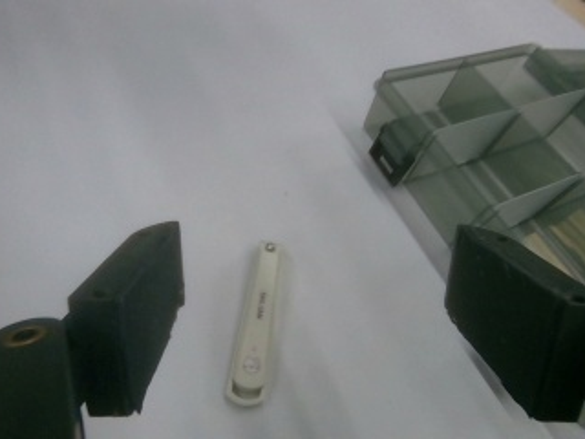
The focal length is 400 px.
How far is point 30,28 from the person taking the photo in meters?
0.250

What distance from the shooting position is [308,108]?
0.257m

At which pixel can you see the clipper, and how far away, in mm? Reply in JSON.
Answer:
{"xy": [258, 324], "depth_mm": 165}

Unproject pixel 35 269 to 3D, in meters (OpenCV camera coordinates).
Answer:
(-0.113, 0.022, 0.171)

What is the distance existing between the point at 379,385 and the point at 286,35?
245 millimetres

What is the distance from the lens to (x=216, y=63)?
0.265 m

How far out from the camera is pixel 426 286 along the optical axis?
0.203 metres

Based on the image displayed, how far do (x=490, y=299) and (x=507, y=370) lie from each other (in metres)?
0.014

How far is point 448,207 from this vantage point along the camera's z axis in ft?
0.671

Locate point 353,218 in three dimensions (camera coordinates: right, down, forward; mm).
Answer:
(33, -1, 217)

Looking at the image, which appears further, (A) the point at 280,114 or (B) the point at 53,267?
(A) the point at 280,114

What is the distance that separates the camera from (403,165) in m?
0.217

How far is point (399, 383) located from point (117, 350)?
14.1cm

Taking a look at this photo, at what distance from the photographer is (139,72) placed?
0.812 ft

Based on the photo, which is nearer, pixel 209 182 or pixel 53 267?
pixel 53 267

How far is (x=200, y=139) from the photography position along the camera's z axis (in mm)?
227

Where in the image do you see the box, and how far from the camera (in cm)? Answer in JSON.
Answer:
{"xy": [532, 156], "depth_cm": 22.4}

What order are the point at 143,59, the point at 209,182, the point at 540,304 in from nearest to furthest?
the point at 540,304
the point at 209,182
the point at 143,59

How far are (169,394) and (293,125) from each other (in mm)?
164
